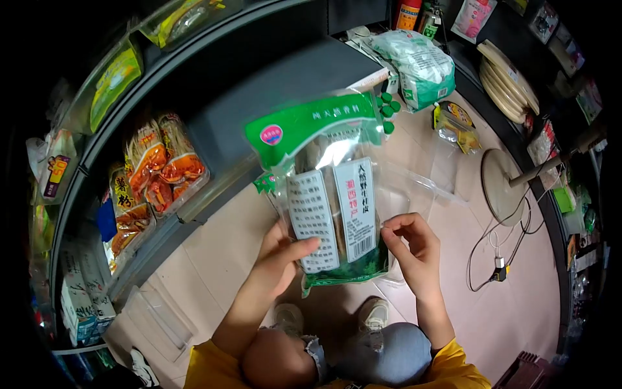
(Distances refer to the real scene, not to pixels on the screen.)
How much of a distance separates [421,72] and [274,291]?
842mm

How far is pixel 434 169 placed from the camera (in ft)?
2.218

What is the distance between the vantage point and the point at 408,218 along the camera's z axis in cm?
20.8

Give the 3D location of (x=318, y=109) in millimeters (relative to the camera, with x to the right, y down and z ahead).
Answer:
(6, -79, 173)

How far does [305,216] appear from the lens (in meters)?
0.188

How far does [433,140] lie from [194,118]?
3.377ft

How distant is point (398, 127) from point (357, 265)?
0.707 meters

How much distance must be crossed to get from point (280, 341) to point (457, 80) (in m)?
1.682

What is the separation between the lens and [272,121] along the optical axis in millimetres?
176

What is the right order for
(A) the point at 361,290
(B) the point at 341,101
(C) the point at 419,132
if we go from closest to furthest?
(B) the point at 341,101, (A) the point at 361,290, (C) the point at 419,132

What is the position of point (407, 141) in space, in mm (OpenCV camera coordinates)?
(387, -216, 722)

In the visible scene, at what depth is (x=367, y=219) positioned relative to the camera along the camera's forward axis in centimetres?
20.6

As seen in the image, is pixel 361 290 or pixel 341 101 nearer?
pixel 341 101

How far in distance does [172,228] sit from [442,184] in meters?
0.962

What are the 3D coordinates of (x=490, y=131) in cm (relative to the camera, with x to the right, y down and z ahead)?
(96.0, -34.1, 70.7)

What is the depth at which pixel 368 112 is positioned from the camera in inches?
7.07

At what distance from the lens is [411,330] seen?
225mm

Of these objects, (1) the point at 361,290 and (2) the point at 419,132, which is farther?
(2) the point at 419,132

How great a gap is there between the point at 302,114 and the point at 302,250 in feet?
0.422

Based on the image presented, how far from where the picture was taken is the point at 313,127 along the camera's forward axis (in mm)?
172

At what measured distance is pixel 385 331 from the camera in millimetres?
237

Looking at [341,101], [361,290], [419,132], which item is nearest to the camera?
[341,101]
